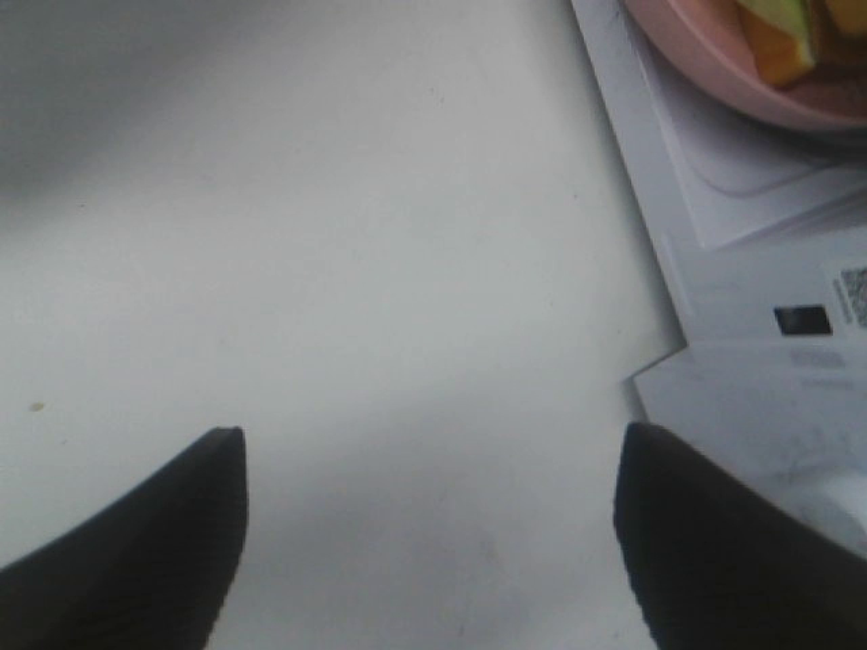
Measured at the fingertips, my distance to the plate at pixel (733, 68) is 8.1 inches.
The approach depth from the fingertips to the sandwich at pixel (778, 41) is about 7.9 inches.
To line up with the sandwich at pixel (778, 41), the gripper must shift right.
